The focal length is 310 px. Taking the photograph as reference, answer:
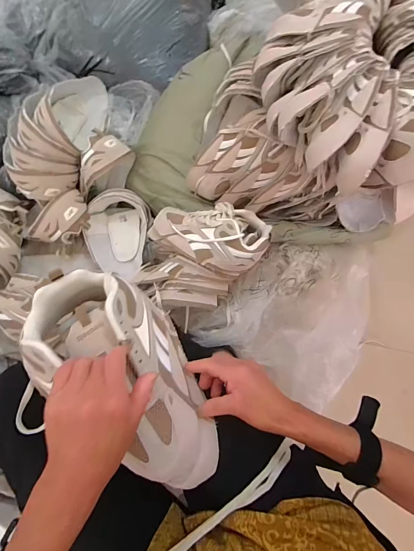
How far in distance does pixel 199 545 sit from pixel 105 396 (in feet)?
0.79

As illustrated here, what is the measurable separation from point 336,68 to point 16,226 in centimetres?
76.9

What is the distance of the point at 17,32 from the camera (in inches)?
35.40

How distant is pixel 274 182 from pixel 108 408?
1.745 feet

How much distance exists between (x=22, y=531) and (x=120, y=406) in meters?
0.11

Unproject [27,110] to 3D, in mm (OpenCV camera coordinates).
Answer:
(-413, -381, 696)

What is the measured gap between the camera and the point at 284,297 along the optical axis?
71.1cm

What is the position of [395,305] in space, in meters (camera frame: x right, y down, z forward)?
(0.658, 0.104, 1.075)

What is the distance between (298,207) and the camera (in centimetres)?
71.0

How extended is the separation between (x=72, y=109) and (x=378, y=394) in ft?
3.43

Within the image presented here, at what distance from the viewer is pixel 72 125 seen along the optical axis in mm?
796

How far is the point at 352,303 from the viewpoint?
2.267ft

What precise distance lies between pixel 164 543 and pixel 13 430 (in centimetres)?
22.5

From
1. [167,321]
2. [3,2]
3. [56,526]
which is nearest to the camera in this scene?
[56,526]

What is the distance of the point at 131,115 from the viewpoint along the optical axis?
0.85 metres

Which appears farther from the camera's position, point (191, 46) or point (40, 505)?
point (191, 46)

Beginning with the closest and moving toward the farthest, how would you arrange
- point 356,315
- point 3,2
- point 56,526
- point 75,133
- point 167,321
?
1. point 56,526
2. point 167,321
3. point 356,315
4. point 75,133
5. point 3,2

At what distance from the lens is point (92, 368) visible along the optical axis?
293mm

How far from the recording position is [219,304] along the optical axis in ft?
2.34

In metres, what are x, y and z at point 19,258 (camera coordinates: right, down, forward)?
(-0.484, -0.045, 0.795)

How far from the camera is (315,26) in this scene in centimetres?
49.4

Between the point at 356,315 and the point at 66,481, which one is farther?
the point at 356,315

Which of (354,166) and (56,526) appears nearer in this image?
(56,526)
